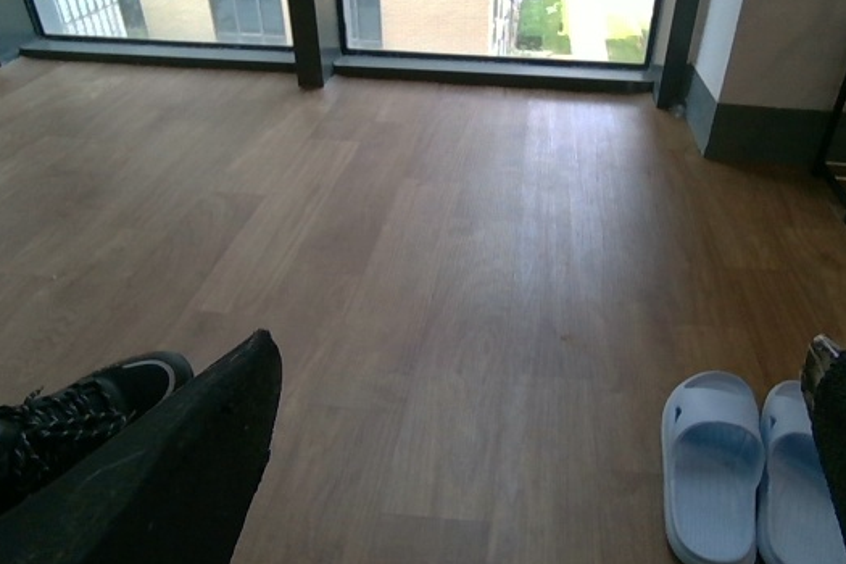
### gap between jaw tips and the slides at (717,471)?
5.2 centimeters.

